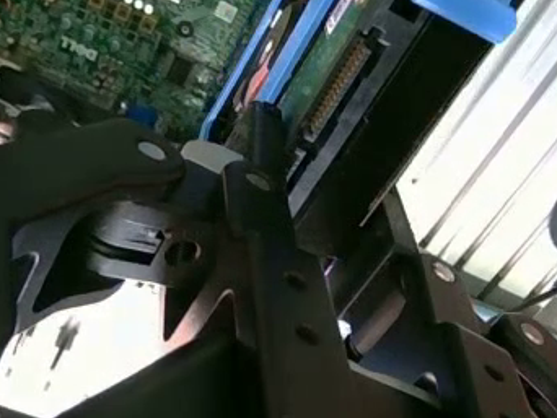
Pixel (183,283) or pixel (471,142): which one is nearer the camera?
pixel (183,283)
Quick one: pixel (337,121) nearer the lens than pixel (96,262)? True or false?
false
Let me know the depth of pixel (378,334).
12.5 cm
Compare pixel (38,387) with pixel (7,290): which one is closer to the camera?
pixel (7,290)
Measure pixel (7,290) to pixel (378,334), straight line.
7.4 cm
